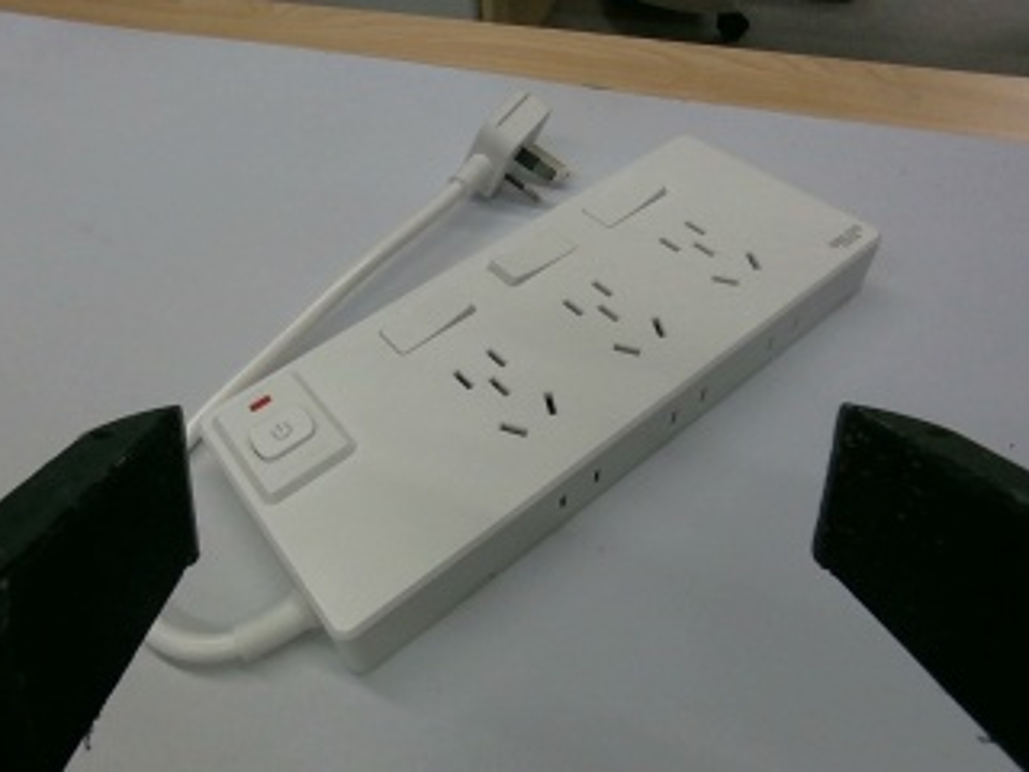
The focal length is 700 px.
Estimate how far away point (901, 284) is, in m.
0.246
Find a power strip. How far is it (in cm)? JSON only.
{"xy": [413, 451], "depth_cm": 19.3}
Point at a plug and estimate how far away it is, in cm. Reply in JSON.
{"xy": [522, 165], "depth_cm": 28.4}
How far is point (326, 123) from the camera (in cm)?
35.3
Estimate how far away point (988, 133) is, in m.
0.328
